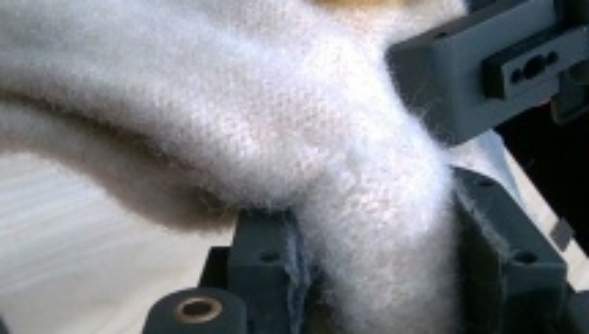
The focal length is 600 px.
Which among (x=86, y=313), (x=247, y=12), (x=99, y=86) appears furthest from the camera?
(x=86, y=313)

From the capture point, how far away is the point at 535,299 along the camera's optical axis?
0.232ft

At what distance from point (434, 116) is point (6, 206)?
237mm

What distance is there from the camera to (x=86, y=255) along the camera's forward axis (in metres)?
0.296

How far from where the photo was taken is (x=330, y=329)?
8.8cm

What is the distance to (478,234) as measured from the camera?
0.080m

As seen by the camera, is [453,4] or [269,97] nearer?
[269,97]

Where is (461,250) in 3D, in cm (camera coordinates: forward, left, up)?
(8.6, -2.5, -1.2)

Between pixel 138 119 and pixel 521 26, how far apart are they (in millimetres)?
84

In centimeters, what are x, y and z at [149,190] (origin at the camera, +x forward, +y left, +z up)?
(9.4, 2.3, -0.4)

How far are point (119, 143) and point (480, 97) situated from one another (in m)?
0.074

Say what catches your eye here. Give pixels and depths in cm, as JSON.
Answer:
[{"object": "cream woolly glove", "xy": [190, 83], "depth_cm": 8.2}]

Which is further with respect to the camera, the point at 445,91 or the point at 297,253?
the point at 445,91

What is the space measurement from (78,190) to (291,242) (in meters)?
0.256

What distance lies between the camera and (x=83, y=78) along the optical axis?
0.271 feet

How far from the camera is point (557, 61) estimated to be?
0.125 meters

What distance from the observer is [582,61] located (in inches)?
5.02

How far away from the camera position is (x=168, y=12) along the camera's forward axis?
0.101 meters
